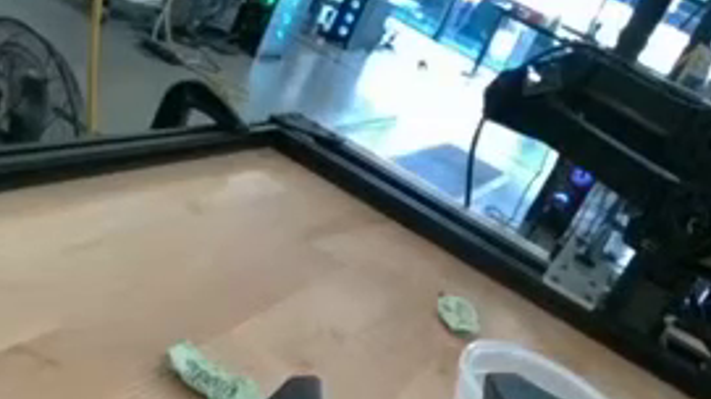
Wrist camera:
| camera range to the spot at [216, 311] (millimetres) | 480 |
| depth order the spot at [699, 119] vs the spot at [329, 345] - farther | spot at [699, 119] |
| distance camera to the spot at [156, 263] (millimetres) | 497 |
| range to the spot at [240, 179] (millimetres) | 693 |
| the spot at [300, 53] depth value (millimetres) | 4755 |
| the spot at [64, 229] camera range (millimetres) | 484 |
